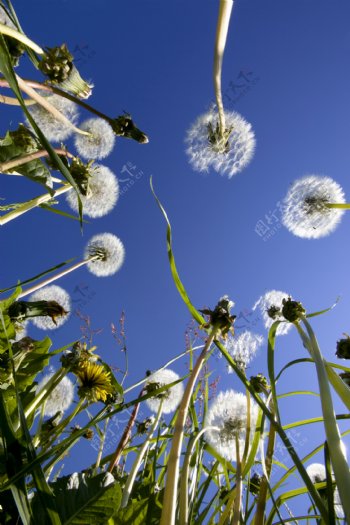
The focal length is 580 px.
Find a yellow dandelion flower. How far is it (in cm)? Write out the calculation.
Location: (94, 382)
Edge pixels: (84, 364), (104, 401)
Size in pixels = √((104 − 84)² + (401 − 364)²) = 42 px
True size ≈ 3.0 cm
Depth = focal length × true size / size in pixels = 580 × 3.0 / 42 = 41.4 cm
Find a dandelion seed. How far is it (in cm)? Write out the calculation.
Location: (230, 423)
Edge pixels: (224, 457), (236, 392)
Size in pixels = √((236 − 224)² + (457 − 392)²) = 66 px
True size ≈ 5.0 cm
Depth = focal length × true size / size in pixels = 580 × 5.0 / 66 = 43.9 cm
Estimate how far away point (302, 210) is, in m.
0.581
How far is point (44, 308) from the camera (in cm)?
42.1
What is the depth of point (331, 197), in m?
0.568
